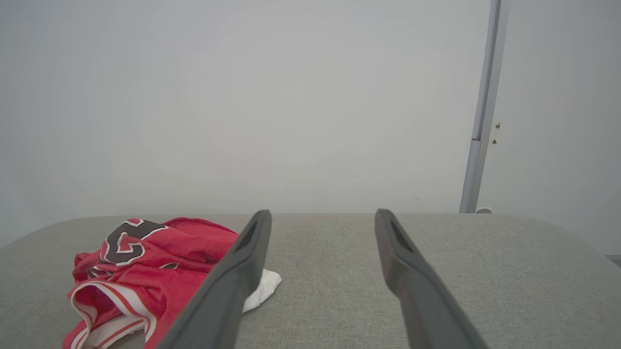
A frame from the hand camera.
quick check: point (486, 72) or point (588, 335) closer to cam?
Point (588, 335)
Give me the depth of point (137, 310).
21.9 centimetres
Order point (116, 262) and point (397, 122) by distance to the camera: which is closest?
Point (116, 262)
